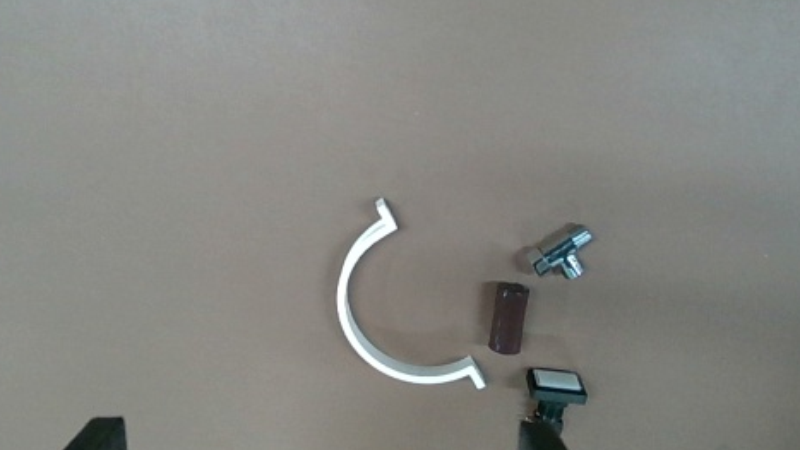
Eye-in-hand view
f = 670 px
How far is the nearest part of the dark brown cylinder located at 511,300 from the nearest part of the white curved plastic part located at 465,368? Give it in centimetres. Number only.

2

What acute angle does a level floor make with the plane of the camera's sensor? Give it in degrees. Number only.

13

